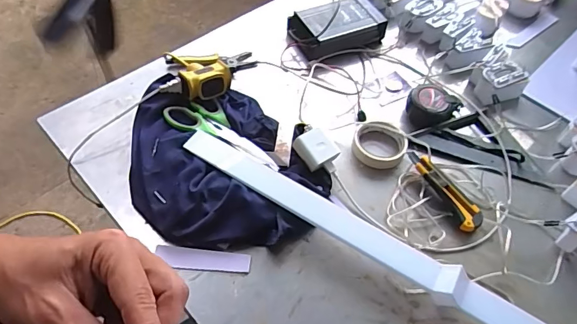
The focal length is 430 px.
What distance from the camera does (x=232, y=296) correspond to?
1.961 feet

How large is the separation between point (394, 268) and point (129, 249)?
0.423 m

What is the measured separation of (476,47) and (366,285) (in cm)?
55.3

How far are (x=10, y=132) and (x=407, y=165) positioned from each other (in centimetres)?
173.1

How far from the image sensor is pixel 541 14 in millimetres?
1011

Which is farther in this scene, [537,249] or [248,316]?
[537,249]

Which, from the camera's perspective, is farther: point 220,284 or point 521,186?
point 521,186

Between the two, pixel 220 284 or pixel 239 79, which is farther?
pixel 239 79

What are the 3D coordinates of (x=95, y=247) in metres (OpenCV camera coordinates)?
(-0.116, 0.051, 0.260)

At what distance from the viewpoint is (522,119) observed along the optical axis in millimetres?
838

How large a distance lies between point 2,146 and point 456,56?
179.2 centimetres

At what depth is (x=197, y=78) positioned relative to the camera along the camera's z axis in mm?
753

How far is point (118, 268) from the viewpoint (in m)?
0.254

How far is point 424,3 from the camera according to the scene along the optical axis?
3.131ft

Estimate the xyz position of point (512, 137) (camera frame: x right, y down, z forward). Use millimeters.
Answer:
(409, -44, 788)

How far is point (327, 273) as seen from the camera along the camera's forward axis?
617 millimetres

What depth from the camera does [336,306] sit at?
59.5cm

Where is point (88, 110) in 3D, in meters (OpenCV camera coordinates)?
(-0.361, -0.092, 0.781)

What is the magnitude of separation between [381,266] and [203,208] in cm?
26.8

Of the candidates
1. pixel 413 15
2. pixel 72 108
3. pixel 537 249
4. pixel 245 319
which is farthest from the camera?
pixel 413 15

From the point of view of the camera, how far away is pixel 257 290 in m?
0.605

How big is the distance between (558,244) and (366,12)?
22.61 inches

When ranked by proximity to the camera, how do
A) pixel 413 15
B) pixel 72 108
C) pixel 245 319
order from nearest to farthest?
pixel 245 319, pixel 72 108, pixel 413 15
